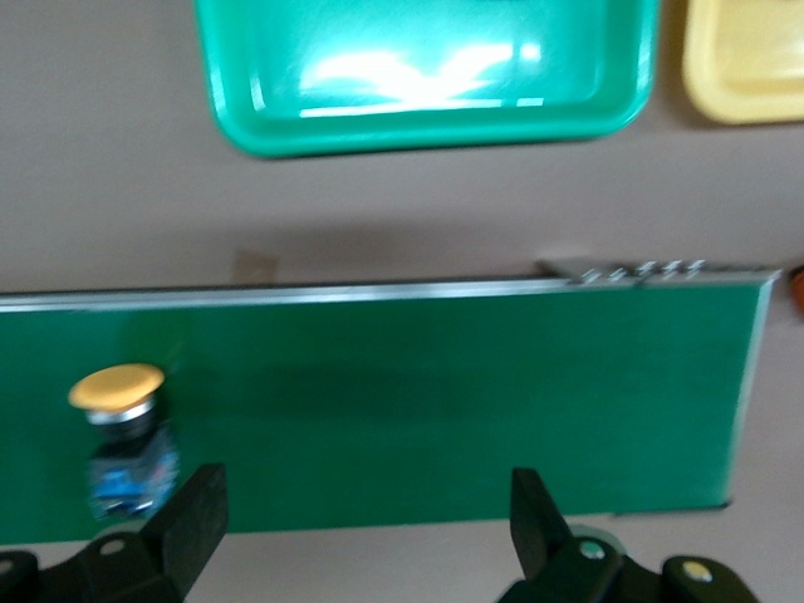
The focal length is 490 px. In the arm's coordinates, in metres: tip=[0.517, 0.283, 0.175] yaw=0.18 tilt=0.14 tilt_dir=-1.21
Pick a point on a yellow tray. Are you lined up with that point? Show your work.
Yellow tray: at (744, 49)
Going straight down, the gripper lands at: (378, 362)
Error right in the image: about 0.226 m
Error up in the image: about 0.172 m
Image right, in the arm's axes = (cos(yaw), sin(yaw)) = (cos(0.18), sin(0.18)) = (0.984, 0.179)
Image up, in the arm's axes = (-sin(yaw), cos(yaw)) = (-0.179, 0.984)
Move = error right * image right + error up * image up = 0.226 * (0.984, 0.179) + 0.172 * (-0.179, 0.984) = (0.192, 0.210) m
Goal = tip + move = (0.517, 0.283) + (0.192, 0.210) = (0.709, 0.493) m
Distance to move = sqrt(0.192^2 + 0.210^2) = 0.285 m
Lined up (within 0.02 m)? 0.285 >= 0.02, so no
